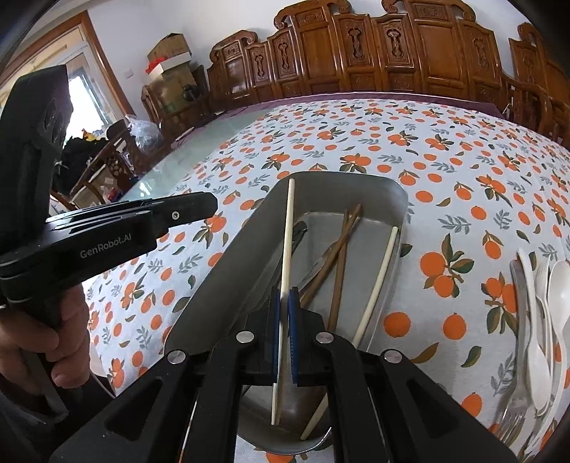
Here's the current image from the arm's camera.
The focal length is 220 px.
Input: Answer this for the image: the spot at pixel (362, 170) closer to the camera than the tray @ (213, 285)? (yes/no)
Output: No.
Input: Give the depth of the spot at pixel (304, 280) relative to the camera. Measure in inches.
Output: 8 inches.
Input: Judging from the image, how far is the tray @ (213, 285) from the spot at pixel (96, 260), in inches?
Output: 4 inches.
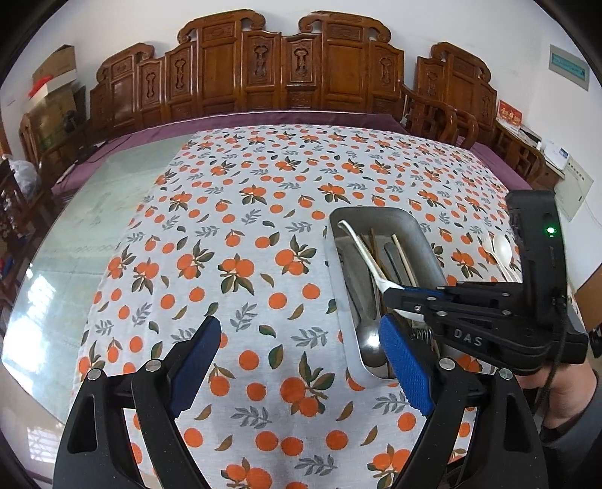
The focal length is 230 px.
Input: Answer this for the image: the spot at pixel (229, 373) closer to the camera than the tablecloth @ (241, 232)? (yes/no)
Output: Yes.
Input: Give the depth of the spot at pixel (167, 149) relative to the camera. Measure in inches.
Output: 21 inches.
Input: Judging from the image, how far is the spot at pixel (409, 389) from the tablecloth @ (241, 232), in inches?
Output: 12 inches.
